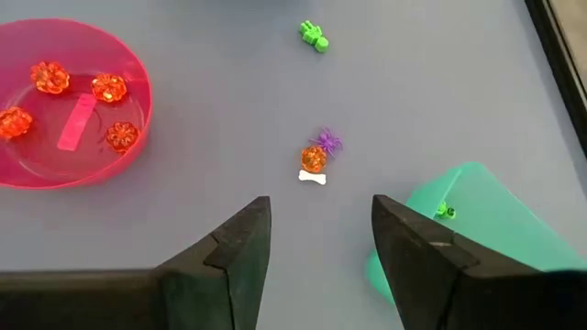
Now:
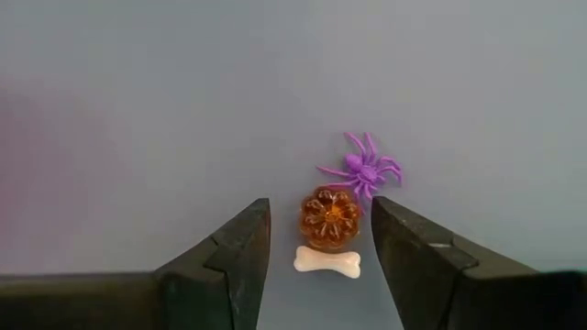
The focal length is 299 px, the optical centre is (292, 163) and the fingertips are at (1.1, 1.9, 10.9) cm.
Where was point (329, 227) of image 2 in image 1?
[314, 161]
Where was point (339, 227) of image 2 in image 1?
[317, 162]
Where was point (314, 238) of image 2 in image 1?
[306, 166]
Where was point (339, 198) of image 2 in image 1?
[318, 150]
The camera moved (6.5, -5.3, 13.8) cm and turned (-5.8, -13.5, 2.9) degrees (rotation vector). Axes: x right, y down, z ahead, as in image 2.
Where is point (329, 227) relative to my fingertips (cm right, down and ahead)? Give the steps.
In image 1: (314, 161)
Lens distortion: small
With the camera's turn undone = (314, 161) rotated by (5.8, 13.5, -2.9) degrees = (387, 127)
Parallax in y = 127 - 227 = -100 px
Pixels from centre = 127 - 163 = -36 px
Depth = (focal length * move down - pixels from centre * move ahead) / parallax = (299 * (-5.3) - (-36) * 13.8) / (-100) = (-1584.7 - (-496.8)) / (-100) = -1087.9 / (-100) = 10.9 cm
Right of the camera = (x - centre x) * depth / focal length = (329 - 292) * 10.9 / 299 = 1.3 cm
Down from the camera = (y - centre y) * depth / focal length = (227 - 163) * 10.9 / 299 = 2.3 cm
From the fingertips = (right, down, depth) - fingertips = (1.3, 2.3, 10.9) - (1.1, 1.9, 10.9) = (0.2, 0.4, 0.0) cm
Between the fingers? yes
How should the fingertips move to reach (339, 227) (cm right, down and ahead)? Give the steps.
In image 1: (317, 162)
Lens distortion: small
With the camera's turn undone = (317, 162) rotated by (5.8, 13.5, -2.9) degrees = (390, 127)
Parallax in y = 127 - 227 = -100 px
Pixels from centre = 127 - 163 = -36 px
Depth = (focal length * move down - pixels from centre * move ahead) / parallax = (299 * (-5.3) - (-36) * 13.8) / (-100) = (-1584.7 - (-496.8)) / (-100) = -1087.9 / (-100) = 10.9 cm
Right of the camera = (x - centre x) * depth / focal length = (339 - 292) * 10.9 / 299 = 1.7 cm
Down from the camera = (y - centre y) * depth / focal length = (227 - 163) * 10.9 / 299 = 2.3 cm
From the fingertips = (right, down, depth) - fingertips = (1.7, 2.3, 10.9) - (1.1, 1.9, 10.9) = (0.6, 0.4, 0.0) cm
Between the fingers? yes
